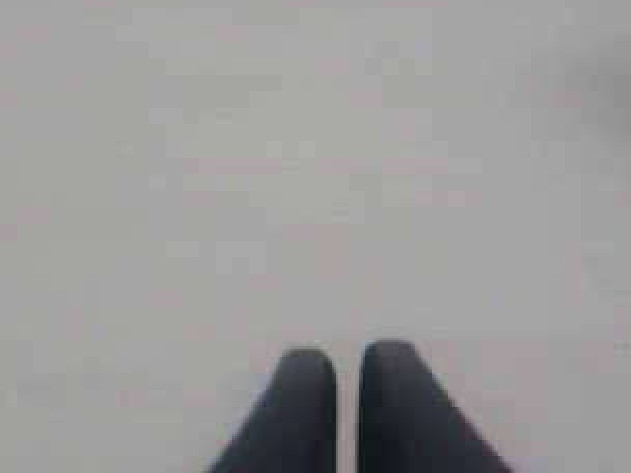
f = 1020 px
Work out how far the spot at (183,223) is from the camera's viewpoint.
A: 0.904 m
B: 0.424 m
B: 0.424 m
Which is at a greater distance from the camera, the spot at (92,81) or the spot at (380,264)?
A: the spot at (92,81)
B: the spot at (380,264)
A: the spot at (92,81)
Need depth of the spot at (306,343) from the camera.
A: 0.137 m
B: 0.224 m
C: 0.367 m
C: 0.367 m
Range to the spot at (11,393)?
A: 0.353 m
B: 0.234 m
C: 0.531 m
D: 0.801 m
A: 0.353 m
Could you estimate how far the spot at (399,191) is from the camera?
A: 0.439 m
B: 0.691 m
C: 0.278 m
A: 0.439 m
